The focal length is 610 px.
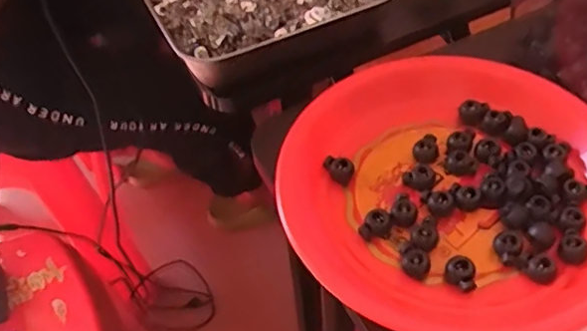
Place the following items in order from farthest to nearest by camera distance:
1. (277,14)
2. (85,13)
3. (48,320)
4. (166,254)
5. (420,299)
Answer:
(166,254), (85,13), (48,320), (277,14), (420,299)

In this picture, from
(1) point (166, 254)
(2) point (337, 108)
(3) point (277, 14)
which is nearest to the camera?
(2) point (337, 108)

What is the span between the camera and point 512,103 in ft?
1.46

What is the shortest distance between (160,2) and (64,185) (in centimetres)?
91.1

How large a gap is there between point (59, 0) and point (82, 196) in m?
0.59

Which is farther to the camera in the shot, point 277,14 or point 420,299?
point 277,14

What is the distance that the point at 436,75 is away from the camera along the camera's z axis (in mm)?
459

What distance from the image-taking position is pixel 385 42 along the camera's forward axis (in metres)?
0.53

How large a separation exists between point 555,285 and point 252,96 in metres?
0.28

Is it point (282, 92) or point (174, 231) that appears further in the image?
point (174, 231)

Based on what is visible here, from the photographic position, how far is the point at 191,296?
116.8 centimetres

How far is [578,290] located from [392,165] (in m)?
0.14

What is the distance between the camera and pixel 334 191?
1.391ft

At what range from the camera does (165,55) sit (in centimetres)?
111.4

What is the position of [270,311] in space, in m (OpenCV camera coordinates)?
(-0.044, 0.279, 1.150)

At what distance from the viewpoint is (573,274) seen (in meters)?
0.36

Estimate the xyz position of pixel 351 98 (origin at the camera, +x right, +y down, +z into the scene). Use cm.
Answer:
(4.3, -4.9, 44.6)

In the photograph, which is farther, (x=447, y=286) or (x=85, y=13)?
(x=85, y=13)

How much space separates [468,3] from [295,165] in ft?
0.77

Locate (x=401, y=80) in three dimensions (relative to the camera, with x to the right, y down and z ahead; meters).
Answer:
(0.081, -0.064, 0.455)

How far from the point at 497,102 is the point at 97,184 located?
1.11 metres

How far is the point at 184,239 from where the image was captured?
125.6 cm

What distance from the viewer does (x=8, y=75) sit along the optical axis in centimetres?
75.5
